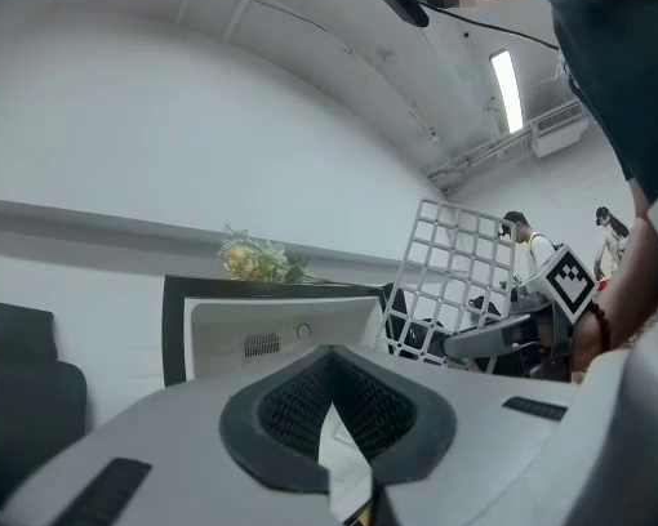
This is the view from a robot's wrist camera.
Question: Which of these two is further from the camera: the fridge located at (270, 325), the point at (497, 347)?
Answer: The fridge located at (270, 325) is further.

